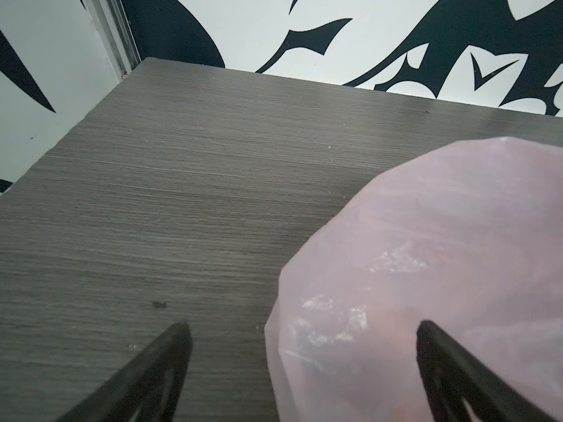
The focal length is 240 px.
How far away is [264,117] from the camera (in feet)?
1.00

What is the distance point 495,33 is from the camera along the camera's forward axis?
0.33 m

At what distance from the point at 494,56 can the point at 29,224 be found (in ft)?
2.03

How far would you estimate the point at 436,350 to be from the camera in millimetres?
79

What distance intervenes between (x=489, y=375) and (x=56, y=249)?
0.819 ft

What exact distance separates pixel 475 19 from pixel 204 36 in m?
0.42

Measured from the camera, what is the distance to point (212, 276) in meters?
0.18

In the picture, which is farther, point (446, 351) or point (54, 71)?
point (54, 71)

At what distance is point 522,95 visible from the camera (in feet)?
1.28

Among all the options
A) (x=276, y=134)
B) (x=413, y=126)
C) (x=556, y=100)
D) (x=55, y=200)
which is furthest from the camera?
(x=556, y=100)

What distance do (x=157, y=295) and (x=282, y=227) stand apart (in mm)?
100

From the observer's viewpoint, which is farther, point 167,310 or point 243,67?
point 243,67

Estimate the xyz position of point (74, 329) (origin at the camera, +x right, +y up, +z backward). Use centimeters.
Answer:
(-12.3, -6.6, -15.3)

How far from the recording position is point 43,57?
11.59 inches

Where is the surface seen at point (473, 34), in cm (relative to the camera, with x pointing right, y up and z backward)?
(30.2, 25.9, -33.8)

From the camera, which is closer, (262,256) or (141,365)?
(141,365)

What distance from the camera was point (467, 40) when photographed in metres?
0.34

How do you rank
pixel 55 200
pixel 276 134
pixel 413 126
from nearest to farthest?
pixel 55 200
pixel 276 134
pixel 413 126

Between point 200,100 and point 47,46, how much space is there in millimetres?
178

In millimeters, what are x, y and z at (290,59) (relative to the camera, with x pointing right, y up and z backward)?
(17, 238, -387)

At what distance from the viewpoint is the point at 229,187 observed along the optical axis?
0.23 meters

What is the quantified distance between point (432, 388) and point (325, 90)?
36.1cm

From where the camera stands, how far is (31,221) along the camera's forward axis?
0.643ft
